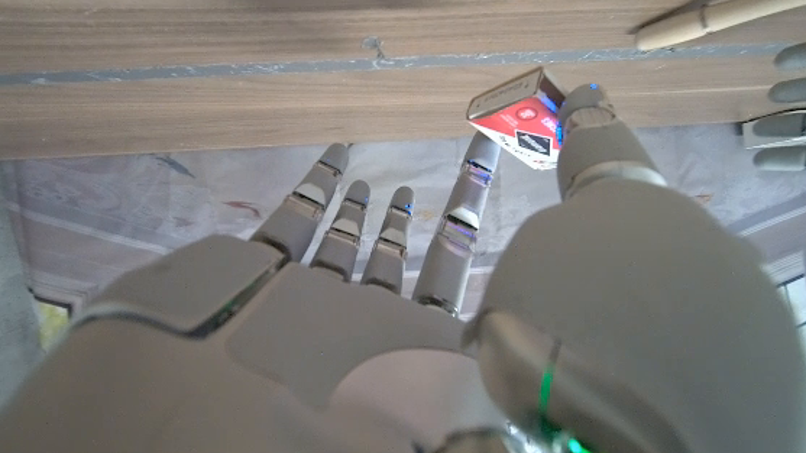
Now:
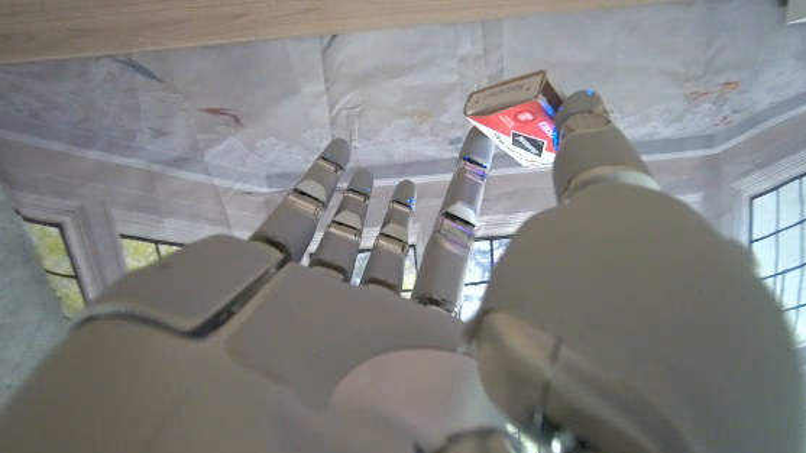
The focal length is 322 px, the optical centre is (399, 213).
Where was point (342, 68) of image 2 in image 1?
[356, 170]
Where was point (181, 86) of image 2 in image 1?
[210, 181]
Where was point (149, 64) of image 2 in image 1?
[185, 162]
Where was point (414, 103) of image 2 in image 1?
[419, 203]
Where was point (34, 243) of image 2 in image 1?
[38, 322]
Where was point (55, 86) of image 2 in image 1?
[97, 177]
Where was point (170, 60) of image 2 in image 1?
[203, 159]
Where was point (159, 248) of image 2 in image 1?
hidden
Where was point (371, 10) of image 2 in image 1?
[385, 129]
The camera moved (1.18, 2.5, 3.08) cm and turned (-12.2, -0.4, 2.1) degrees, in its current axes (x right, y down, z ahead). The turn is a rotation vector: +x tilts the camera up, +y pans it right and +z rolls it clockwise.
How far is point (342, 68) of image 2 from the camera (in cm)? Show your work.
In image 1: (356, 170)
Lens distortion: small, but non-square pixels can throw off triangulation
Estimated depth ~ 46.3 cm
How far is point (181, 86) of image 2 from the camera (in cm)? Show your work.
In image 1: (210, 181)
Lens distortion: small, but non-square pixels can throw off triangulation
Estimated depth ~ 44.7 cm
